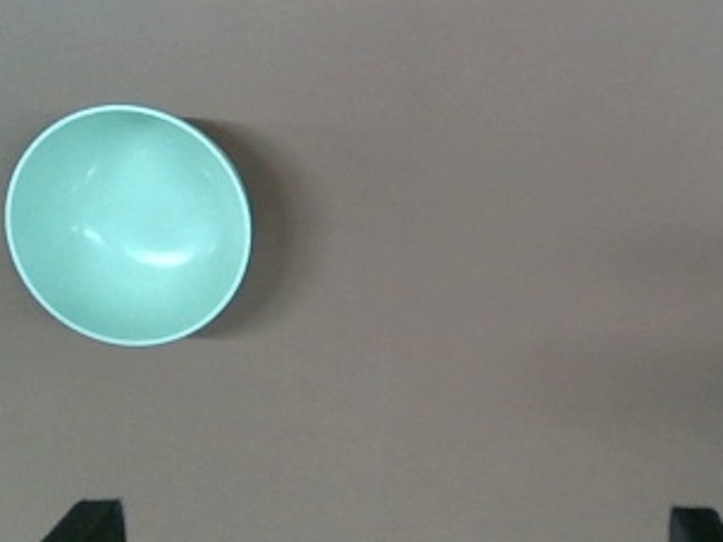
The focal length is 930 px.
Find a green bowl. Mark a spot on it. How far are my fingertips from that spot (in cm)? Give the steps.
Where the fingertips would meet: at (405, 526), depth ≈ 16.4 cm
Green bowl: at (130, 223), depth ≈ 55.1 cm
Ahead = object depth − fingertip depth = 55.1 − 16.4 = 38.7 cm
Right of the fingertips ≈ -19.0 cm
Down from the fingertips ≈ -4.0 cm
Distance = √(ahead² + right² + down²) = √(38.7² + (-19.0)² + (-4.0)²) = 43.3 cm
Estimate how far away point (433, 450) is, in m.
0.583
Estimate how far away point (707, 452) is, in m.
0.580
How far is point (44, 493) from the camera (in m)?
0.593
